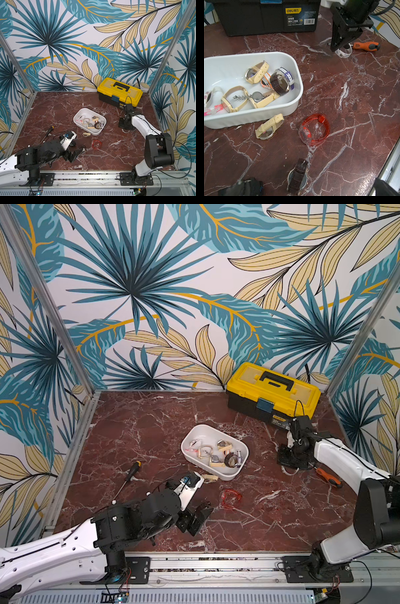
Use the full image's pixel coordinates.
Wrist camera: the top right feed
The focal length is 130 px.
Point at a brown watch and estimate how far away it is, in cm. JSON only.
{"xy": [298, 176], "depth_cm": 21.4}
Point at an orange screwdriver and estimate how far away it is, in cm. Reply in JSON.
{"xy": [367, 46], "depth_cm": 48.6}
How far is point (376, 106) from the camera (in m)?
0.381
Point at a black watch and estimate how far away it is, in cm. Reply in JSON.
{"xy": [254, 189], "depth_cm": 21.0}
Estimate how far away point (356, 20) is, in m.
0.287
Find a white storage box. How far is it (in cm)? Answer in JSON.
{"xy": [238, 119], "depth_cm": 27.9}
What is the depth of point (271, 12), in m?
0.427
